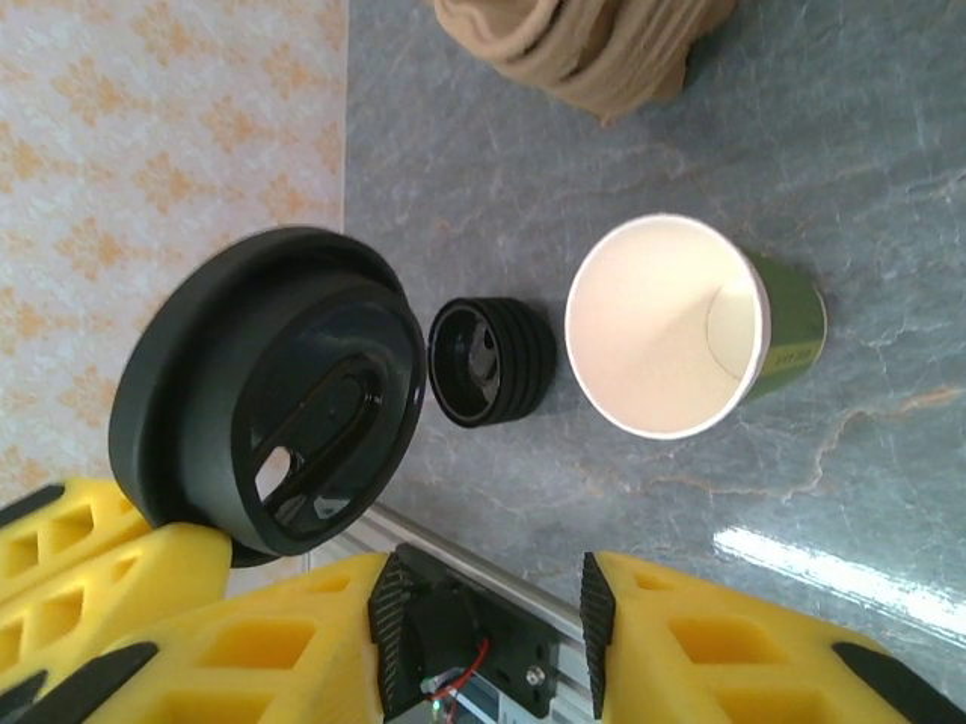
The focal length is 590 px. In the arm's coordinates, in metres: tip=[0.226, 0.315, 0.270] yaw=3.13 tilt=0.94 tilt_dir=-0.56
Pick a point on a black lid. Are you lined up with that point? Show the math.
Black lid: at (287, 346)
Spot straight below the gripper: (929, 429)
Offset right in the image ≈ -0.051 m
Offset up in the image ≈ 0.036 m
Image right, in the arm's axes = (cos(yaw), sin(yaw)) = (cos(3.13), sin(3.13)) = (-1.000, 0.012)
Image up, in the arm's axes = (-sin(yaw), cos(yaw)) = (-0.012, -1.000)
Move = offset right × image right + offset up × image up = -0.051 × (-1.000, 0.012) + 0.036 × (-0.012, -1.000) = (0.051, -0.037) m
New position = tip + move = (0.226, 0.315) + (0.051, -0.037) = (0.277, 0.278) m
Length of the move = √(0.051² + (-0.037)²) = 0.063 m
Lined up (within 0.02 m)? 0.063 ≥ 0.02, so no
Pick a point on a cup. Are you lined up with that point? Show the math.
Cup: at (686, 325)
Spot straight below the gripper: (929, 429)
Offset right in the image ≈ -0.104 m
Offset up in the image ≈ 0.048 m
Image right, in the arm's axes = (cos(yaw), sin(yaw)) = (cos(3.13), sin(3.13)) = (-1.000, 0.012)
Image up, in the arm's axes = (-sin(yaw), cos(yaw)) = (-0.012, -1.000)
Move = offset right × image right + offset up × image up = -0.104 × (-1.000, 0.012) + 0.048 × (-0.012, -1.000) = (0.103, -0.049) m
New position = tip + move = (0.226, 0.315) + (0.103, -0.049) = (0.329, 0.266) m
Length of the move = √(0.103² + (-0.049)²) = 0.114 m
Lined up (within 0.02 m)? 0.114 ≥ 0.02, so no
